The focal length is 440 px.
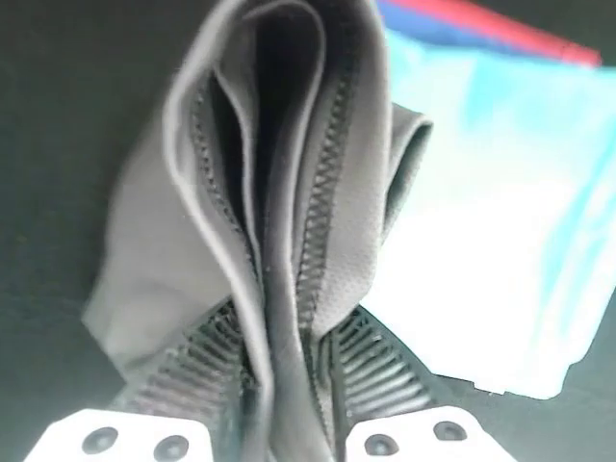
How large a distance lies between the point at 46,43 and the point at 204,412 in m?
0.224

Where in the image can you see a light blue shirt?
(491, 221)

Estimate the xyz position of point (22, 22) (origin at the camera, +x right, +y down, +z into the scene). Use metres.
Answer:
(-0.141, -0.101, 0.218)

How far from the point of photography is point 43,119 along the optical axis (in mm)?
222

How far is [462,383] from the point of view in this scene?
10.08 inches

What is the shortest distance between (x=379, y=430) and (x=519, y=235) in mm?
211

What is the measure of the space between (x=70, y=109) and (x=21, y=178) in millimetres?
43

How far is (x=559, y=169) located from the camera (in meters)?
0.237

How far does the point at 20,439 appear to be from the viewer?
232mm

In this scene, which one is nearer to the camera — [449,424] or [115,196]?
[449,424]

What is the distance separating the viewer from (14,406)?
231mm

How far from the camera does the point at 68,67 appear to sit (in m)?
0.222

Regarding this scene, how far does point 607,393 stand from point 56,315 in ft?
1.061

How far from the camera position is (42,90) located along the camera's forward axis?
222 millimetres

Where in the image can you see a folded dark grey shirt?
(261, 192)

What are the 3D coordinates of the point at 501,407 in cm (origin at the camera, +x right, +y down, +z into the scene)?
(11.8, 10.9, 26.1)

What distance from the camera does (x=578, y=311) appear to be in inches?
9.77

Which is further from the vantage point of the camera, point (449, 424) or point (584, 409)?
point (584, 409)
